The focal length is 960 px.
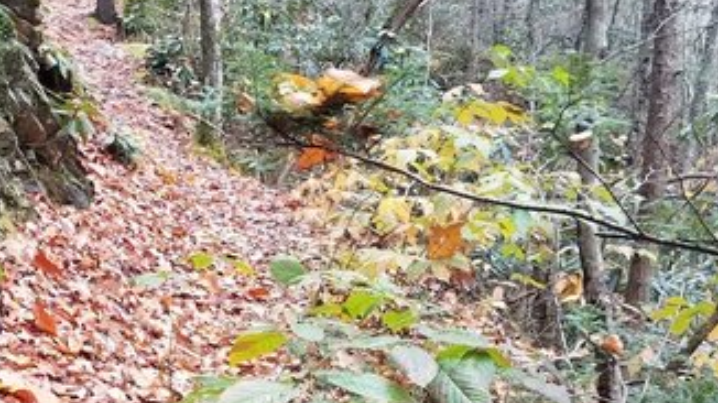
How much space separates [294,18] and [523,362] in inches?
501

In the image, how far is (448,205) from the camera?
138 inches

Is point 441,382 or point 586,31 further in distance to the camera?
point 586,31

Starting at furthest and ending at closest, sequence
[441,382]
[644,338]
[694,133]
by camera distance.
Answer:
[694,133], [644,338], [441,382]

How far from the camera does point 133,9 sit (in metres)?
17.4

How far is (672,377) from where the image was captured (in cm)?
389

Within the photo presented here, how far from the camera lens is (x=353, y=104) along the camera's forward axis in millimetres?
2271

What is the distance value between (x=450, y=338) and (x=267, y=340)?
380mm

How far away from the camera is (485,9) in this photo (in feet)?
77.7

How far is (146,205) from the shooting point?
8802 millimetres

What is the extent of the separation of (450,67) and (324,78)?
59.8 ft

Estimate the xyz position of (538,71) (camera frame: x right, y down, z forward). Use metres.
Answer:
(0.60, -0.44, 3.60)

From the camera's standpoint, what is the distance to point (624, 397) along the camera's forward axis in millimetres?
4348

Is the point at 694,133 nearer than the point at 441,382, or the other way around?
the point at 441,382

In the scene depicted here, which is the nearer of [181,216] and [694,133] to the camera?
[694,133]

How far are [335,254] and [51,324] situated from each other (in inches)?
75.0

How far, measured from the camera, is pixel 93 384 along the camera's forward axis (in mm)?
4883

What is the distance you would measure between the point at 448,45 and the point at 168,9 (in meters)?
6.50

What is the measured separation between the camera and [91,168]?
28.2ft

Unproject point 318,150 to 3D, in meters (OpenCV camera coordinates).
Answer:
(-0.11, -0.12, 2.39)

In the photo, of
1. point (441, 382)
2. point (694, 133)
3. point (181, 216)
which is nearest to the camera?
point (441, 382)

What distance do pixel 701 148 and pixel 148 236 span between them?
4823mm

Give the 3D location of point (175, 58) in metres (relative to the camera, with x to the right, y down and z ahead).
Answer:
(-2.86, -2.22, 14.91)
